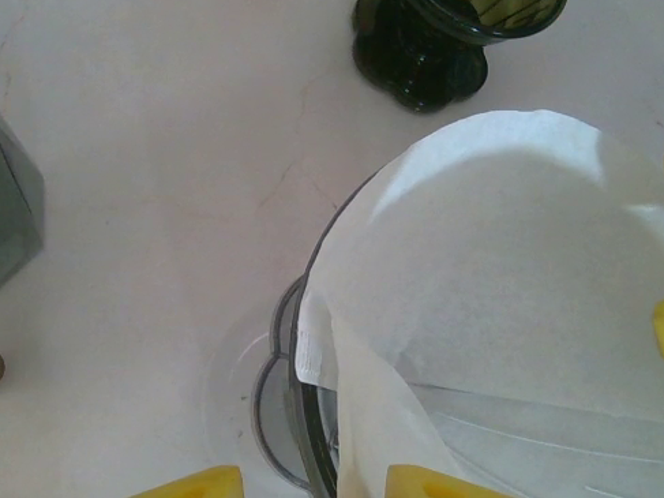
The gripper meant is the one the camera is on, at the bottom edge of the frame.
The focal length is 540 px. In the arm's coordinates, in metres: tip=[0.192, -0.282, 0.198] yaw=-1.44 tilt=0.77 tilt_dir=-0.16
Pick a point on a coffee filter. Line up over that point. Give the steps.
Coffee filter: at (524, 268)
Spot straight below the gripper: (213, 465)
Gap right in the image ≈ 0.059 m
Gap up in the image ≈ 0.051 m
Image right, in the arm's axes = (cos(yaw), sin(yaw)) = (cos(-1.44), sin(-1.44)) = (0.130, -0.991)
Image up, in the arm's axes = (-sin(yaw), cos(yaw)) = (0.991, 0.130)
Move = gap right × image right + gap up × image up = 0.059 × (0.130, -0.991) + 0.051 × (0.991, 0.130) = (0.058, -0.052) m
Goal = tip + move = (0.192, -0.282) + (0.058, -0.052) = (0.250, -0.334) m
Distance to move = √(0.058² + (-0.052)²) = 0.078 m
Already lined up (within 0.02 m)? 0.078 ≥ 0.02, so no
